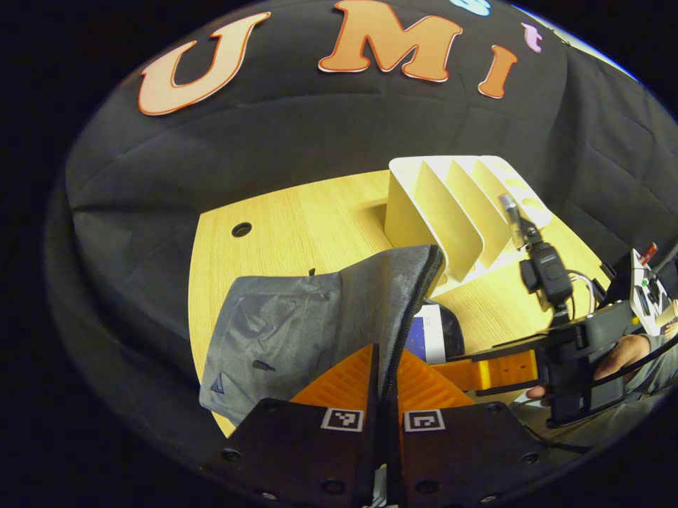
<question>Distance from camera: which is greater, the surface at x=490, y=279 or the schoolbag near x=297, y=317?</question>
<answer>Between the surface at x=490, y=279 and the schoolbag near x=297, y=317, the greater distance from the camera belongs to the surface at x=490, y=279.</answer>
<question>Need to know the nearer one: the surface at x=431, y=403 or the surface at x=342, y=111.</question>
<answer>Between the surface at x=431, y=403 and the surface at x=342, y=111, the one closer to the camera is the surface at x=431, y=403.</answer>
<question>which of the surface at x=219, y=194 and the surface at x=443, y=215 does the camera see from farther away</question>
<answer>Of the surface at x=219, y=194 and the surface at x=443, y=215, the one farther from the camera is the surface at x=219, y=194.</answer>
